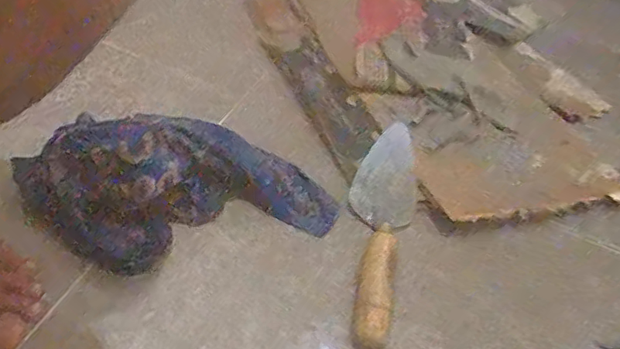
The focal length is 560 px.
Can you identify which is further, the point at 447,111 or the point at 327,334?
the point at 447,111

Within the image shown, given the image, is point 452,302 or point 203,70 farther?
point 203,70

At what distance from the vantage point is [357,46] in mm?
801

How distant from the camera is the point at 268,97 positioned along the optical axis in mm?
755

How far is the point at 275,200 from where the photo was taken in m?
0.610

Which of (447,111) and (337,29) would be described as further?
(337,29)

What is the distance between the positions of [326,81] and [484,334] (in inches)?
14.92

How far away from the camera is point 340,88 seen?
30.41 inches

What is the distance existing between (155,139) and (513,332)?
1.332 feet

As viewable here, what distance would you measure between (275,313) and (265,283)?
0.033m

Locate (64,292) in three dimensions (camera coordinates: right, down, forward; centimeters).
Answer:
(-22.5, 10.9, 48.8)

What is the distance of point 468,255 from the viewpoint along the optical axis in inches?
24.84

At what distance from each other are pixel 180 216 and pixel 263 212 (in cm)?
9.3

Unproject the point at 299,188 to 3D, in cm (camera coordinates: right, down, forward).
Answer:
(-1.3, 1.5, 61.7)

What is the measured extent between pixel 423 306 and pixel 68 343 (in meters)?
0.352

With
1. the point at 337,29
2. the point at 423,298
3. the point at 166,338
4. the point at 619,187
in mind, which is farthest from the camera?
the point at 337,29

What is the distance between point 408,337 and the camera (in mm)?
548

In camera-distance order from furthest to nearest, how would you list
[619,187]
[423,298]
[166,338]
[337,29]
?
[337,29]
[619,187]
[423,298]
[166,338]

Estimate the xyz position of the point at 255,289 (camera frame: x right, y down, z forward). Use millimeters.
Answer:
(-54, 113, 545)

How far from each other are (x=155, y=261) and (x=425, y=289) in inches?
11.19

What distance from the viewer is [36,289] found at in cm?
47.9

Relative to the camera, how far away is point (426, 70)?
2.615 ft

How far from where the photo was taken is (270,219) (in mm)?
604
